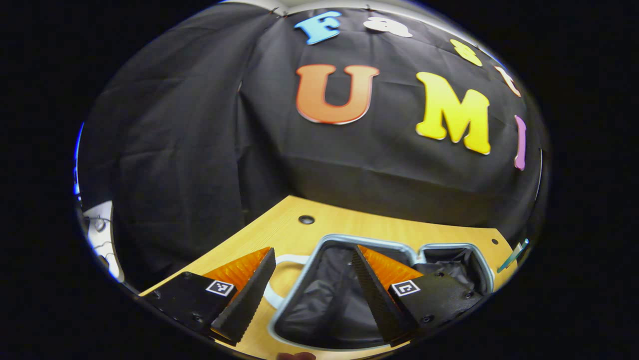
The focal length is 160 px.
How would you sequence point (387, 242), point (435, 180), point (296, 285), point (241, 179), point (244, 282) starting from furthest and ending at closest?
point (241, 179) → point (435, 180) → point (387, 242) → point (296, 285) → point (244, 282)

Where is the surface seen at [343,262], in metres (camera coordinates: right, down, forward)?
(0.049, 0.177, 0.268)

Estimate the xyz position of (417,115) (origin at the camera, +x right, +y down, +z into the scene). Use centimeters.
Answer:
(32.3, -24.5, 39.9)

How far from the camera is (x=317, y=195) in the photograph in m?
0.588

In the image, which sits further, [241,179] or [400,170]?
[241,179]

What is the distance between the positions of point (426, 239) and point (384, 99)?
0.537 m

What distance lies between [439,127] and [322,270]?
56.6cm

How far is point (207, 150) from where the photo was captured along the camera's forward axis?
42.5 centimetres

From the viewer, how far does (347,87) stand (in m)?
0.448

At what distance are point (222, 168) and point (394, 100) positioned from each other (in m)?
0.639

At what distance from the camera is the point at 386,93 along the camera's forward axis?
41.4cm

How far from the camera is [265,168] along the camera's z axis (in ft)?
1.939

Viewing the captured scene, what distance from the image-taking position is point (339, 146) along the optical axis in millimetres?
507

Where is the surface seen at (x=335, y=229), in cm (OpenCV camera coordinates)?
(4.8, 15.4, 43.4)

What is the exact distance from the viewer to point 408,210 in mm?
495

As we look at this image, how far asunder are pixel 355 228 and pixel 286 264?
247mm

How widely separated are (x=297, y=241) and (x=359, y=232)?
0.187 meters

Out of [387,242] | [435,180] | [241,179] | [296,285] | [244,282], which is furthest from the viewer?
[241,179]

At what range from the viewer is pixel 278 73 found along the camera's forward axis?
460 mm

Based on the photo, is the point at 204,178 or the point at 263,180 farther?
the point at 263,180

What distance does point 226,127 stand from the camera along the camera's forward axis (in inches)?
18.05

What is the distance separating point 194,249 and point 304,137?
681 mm

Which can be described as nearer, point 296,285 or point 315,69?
point 296,285
